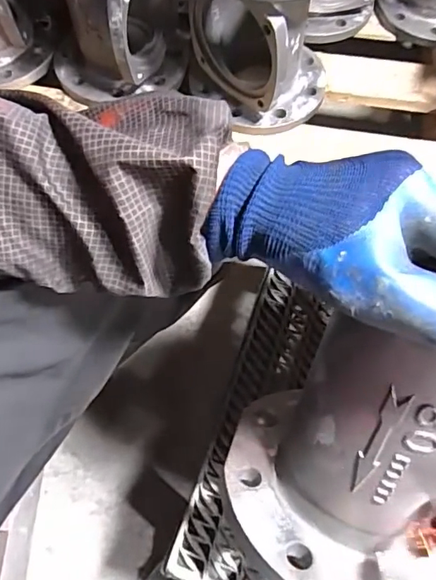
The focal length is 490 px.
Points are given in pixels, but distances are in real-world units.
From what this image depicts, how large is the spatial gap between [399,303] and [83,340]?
0.219 m

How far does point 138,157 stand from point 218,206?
4.3 centimetres

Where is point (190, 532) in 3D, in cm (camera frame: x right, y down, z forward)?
(-2.3, 20.4, 43.8)

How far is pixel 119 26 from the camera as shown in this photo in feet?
1.773

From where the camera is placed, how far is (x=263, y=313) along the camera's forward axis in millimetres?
516

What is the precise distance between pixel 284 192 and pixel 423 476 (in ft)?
0.654

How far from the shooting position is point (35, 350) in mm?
324

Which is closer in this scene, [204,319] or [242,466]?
[242,466]

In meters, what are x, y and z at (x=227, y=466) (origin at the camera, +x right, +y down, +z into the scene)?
(0.008, 0.129, 0.378)

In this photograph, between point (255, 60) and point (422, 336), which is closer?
point (422, 336)

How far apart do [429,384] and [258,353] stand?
0.240 metres

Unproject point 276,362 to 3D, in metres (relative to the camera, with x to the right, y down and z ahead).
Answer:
(0.059, 0.071, 0.497)

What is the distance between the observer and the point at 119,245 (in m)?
0.249

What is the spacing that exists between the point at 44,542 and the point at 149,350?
0.851ft

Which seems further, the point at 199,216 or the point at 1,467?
the point at 1,467

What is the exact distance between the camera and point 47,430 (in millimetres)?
389

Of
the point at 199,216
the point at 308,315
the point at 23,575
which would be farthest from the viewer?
the point at 23,575

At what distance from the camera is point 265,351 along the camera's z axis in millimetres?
498

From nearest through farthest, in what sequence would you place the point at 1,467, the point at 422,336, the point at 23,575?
1. the point at 422,336
2. the point at 1,467
3. the point at 23,575

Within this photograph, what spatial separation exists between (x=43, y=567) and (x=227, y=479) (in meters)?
0.373

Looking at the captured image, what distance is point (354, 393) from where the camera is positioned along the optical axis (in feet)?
0.987

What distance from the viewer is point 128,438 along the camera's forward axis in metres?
0.670

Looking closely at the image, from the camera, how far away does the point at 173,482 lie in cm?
64.6
